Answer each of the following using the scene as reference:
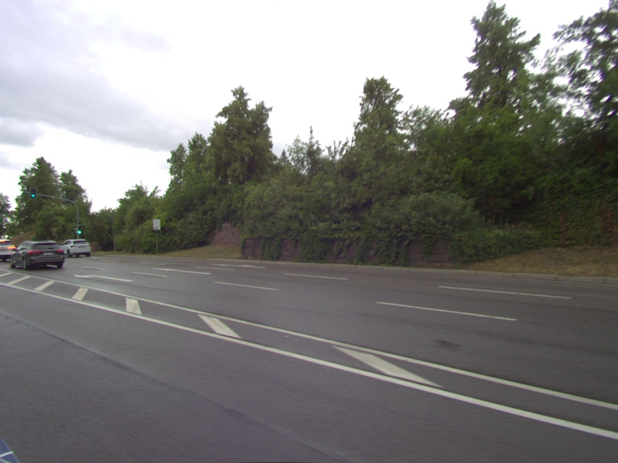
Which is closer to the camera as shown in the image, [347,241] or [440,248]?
[440,248]

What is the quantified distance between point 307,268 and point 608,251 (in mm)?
11181

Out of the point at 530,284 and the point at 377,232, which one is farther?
the point at 377,232

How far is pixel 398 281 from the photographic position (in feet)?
43.9

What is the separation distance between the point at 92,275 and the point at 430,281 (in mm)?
14164

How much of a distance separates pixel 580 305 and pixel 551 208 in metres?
7.54

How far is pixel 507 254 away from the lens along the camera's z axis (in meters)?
14.9

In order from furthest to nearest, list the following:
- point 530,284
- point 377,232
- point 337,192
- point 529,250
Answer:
1. point 337,192
2. point 377,232
3. point 529,250
4. point 530,284

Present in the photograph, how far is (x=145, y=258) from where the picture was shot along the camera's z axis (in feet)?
97.1

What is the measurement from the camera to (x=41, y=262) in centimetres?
1842

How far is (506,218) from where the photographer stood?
1668 centimetres

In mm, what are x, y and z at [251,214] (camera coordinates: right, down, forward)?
(-3498, -974, 23075)

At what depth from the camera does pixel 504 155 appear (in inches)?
625

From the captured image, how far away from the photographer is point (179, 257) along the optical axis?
28.2m

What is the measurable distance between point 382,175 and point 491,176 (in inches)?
191

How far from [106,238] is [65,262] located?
44.9 meters

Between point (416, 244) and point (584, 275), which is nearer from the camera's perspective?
point (584, 275)

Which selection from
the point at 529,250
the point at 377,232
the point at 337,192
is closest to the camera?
the point at 529,250

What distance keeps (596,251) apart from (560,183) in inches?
106

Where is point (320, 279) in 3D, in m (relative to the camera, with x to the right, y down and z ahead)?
(0.38, 1.70, 14.17)

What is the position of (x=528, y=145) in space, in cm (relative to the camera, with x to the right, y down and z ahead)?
(843, -325, 1560)

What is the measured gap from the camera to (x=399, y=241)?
16.2 metres

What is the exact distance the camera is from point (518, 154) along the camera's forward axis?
16.0 m
